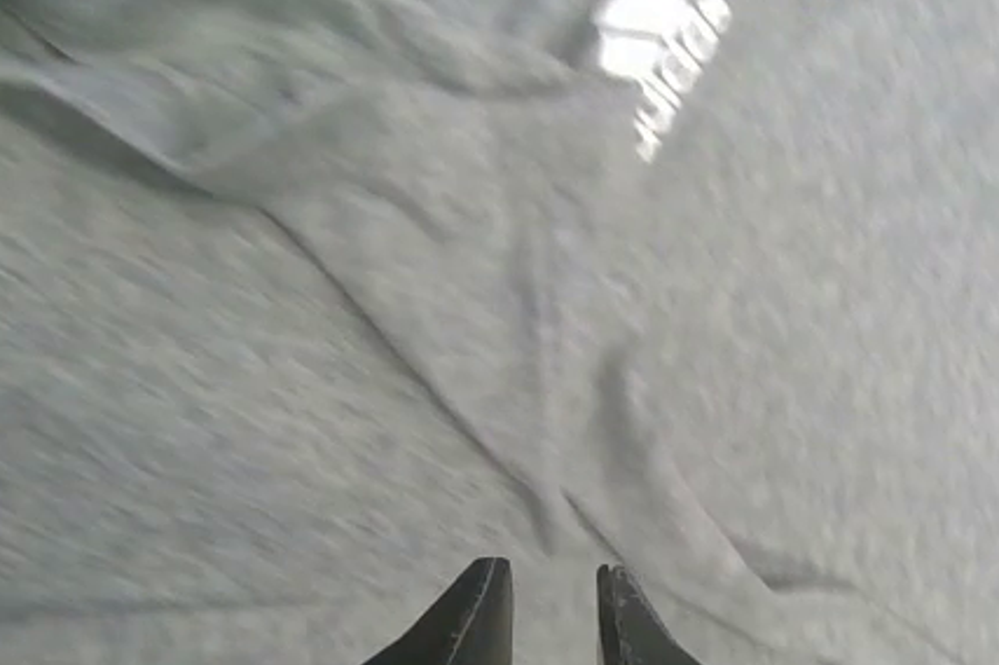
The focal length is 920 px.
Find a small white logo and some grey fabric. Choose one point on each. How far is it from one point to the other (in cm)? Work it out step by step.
Small white logo: pixel (658, 36), depth ≈ 25.8 cm
Grey fabric: pixel (284, 293), depth ≈ 22.8 cm
Gap across the image ≈ 12.3 cm
Depth gap = 25.8 - 22.8 = 3.0 cm
Total distance = sqrt(gap across the image^2 + depth gap^2) = sqrt(12.3^2 + 3.0^2) = 12.7 cm
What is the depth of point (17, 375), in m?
0.206
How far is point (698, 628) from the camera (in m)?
0.279
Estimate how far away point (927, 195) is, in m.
0.313
